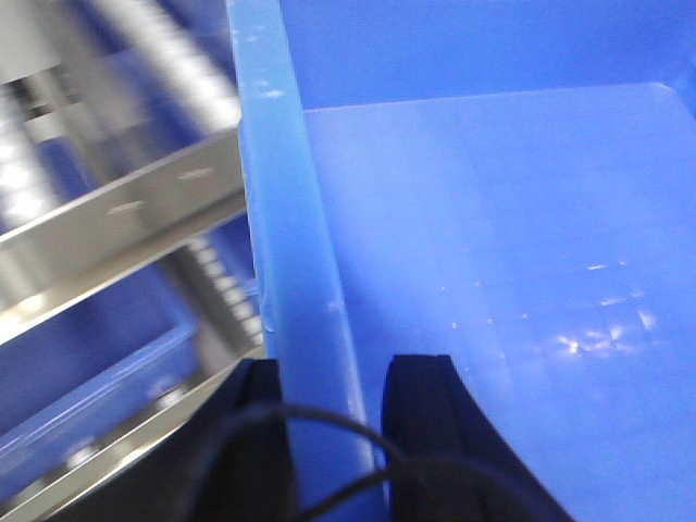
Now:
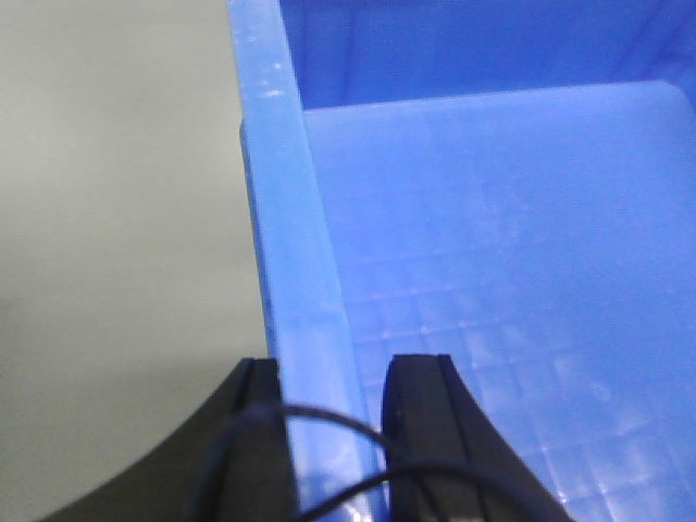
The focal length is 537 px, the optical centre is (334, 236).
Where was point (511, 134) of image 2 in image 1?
[508, 134]
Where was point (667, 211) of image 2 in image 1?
[661, 211]
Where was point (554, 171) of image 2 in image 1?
[549, 171]
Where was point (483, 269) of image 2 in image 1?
[479, 267]
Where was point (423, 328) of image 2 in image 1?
[420, 326]
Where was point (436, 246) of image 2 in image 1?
[433, 244]
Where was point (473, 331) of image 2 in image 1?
[469, 328]
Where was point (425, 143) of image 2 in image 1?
[423, 143]
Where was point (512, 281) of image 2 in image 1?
[508, 279]
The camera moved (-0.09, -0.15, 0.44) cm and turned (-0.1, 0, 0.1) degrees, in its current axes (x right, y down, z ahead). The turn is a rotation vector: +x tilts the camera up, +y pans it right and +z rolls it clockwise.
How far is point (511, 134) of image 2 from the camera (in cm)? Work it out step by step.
In image 1: (508, 134)
Lens distortion: small
Without the rotation = (508, 134) rotated by (0.1, 0, -0.1) degrees = (508, 133)
Disparity in x = 508 - 511 = -3 px, too small to triangulate
Estimated depth: about 35.5 cm
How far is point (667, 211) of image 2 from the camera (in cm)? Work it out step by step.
In image 1: (661, 211)
Lens distortion: small
Without the rotation = (661, 211) rotated by (0.1, 0, -0.1) degrees = (661, 209)
Disparity in x = 661 - 667 = -6 px, too small to triangulate
Estimated depth: about 33.8 cm
